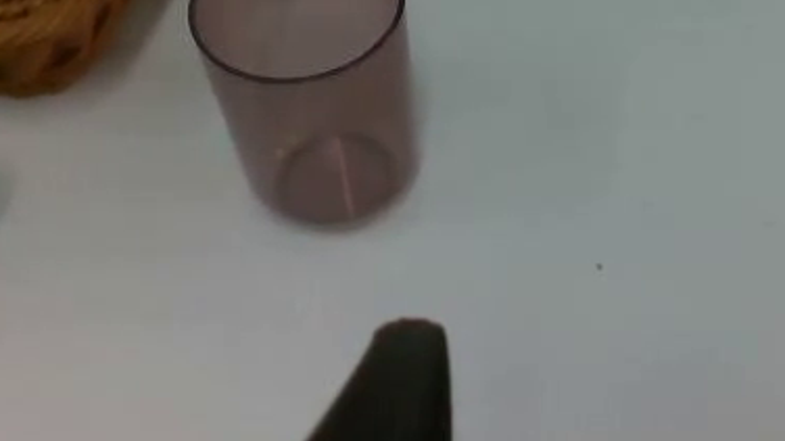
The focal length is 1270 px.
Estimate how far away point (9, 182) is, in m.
0.483
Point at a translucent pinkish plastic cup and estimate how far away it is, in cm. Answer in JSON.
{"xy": [305, 55], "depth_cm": 46.5}
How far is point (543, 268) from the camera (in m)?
0.452
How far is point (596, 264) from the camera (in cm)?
45.2
